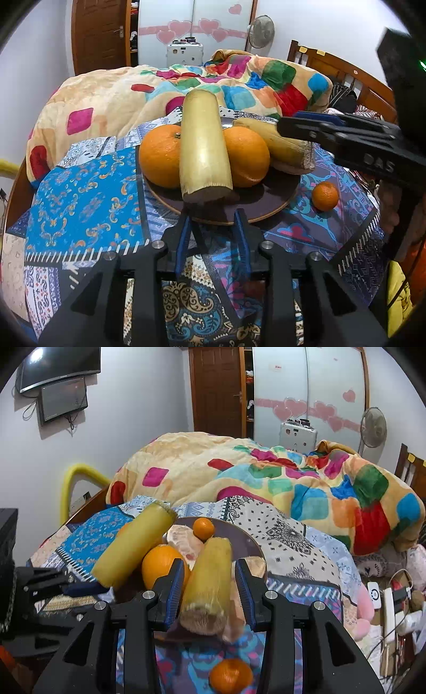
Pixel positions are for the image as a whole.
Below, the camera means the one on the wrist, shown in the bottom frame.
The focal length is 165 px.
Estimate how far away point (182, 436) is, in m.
0.716
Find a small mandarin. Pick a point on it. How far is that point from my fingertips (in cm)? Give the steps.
Where the fingertips would meet: at (209, 570), depth ≈ 12.9 cm
Small mandarin: at (203, 528), depth ≈ 23.4 cm
Ahead = object depth - fingertip depth = 23.4 - 12.9 = 10.5 cm
Right of the fingertips ≈ -0.7 cm
Down from the fingertips ≈ -3.0 cm
Total distance = sqrt(ahead^2 + right^2 + down^2) = sqrt(10.5^2 + (-0.7)^2 + (-3.0)^2) = 10.9 cm
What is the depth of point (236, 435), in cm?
222.8
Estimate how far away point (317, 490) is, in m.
0.425
